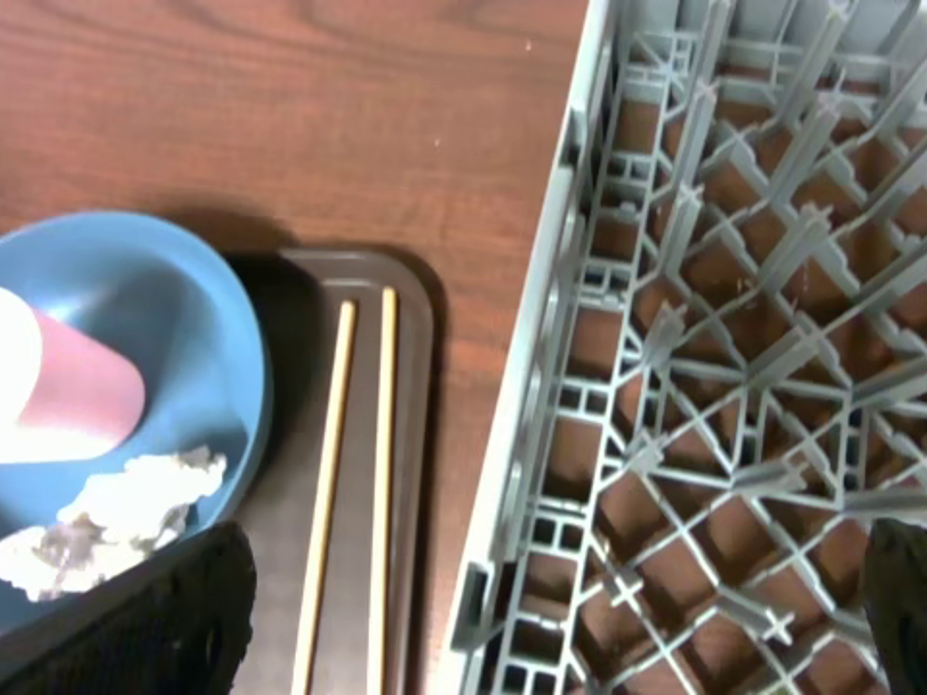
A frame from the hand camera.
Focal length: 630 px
**Question:** Relative to my fingertips, how far to the side is the small light-blue bowl at pixel x=114, y=271? [centimeters] Round it. Answer in JSON. Count right as positive.
**Answer:** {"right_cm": -24}

**Question:** Along the gripper's pointing direction, how far is the fingertip plane from the small light-blue bowl at pixel x=114, y=271? [centimeters] Round it. Answer in JSON.
**Answer:** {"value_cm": 26}

